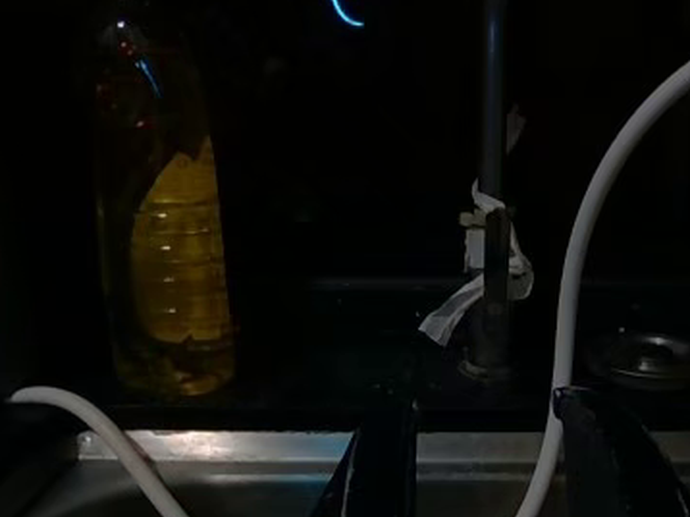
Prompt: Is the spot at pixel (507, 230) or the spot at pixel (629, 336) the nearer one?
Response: the spot at pixel (507, 230)

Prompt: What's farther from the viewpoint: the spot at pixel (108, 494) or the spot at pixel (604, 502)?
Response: the spot at pixel (108, 494)

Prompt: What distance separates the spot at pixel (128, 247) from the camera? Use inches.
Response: 20.0 inches

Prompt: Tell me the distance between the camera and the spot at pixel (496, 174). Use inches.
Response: 18.5 inches

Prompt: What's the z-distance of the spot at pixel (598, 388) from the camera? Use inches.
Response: 19.1 inches

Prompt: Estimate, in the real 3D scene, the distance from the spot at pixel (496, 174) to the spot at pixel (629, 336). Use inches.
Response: 6.0 inches

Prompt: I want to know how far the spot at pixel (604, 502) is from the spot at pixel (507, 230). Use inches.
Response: 14.3 inches

